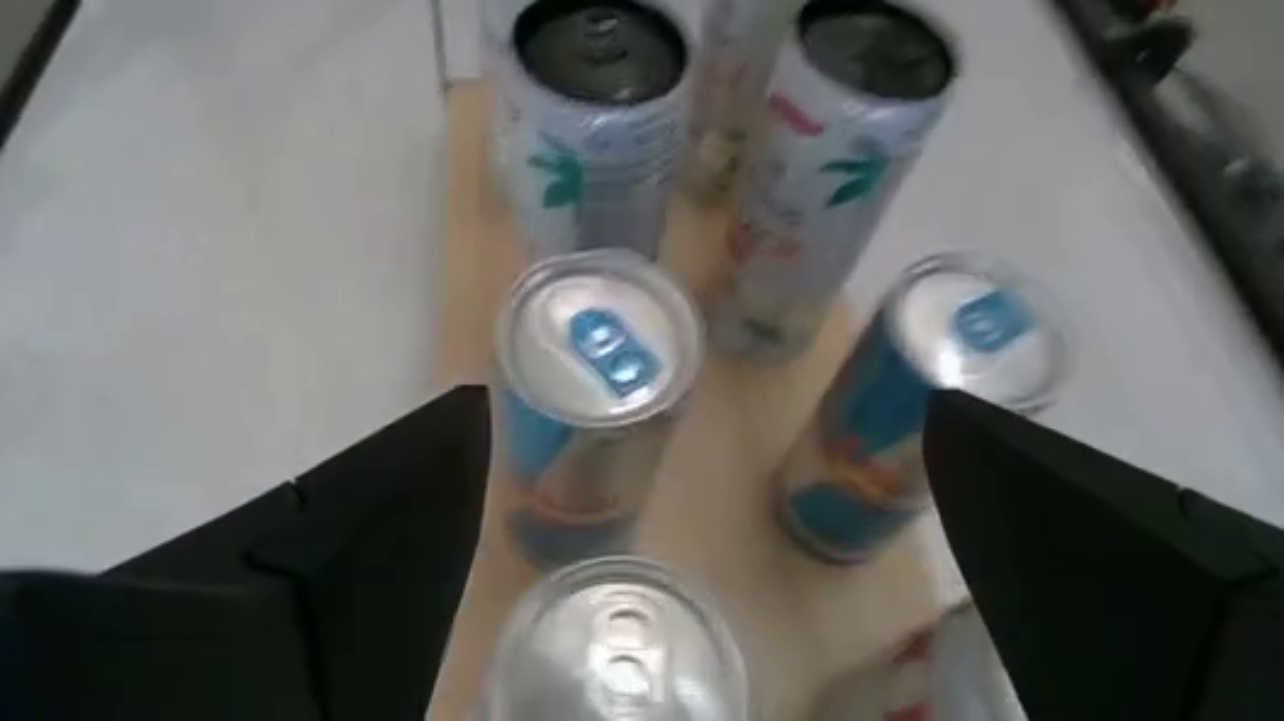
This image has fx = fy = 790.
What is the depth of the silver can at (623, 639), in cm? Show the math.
Actual size ~ 5.3 cm
Edges: (500, 639), (734, 639)
Apparent size = 734 - 500 = 234 px
Depth = focal length * actual size / apparent size = 790 * 5.3 / 234 = 17.9 cm
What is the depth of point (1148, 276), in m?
0.489
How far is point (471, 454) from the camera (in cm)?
9.5
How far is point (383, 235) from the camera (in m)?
0.437
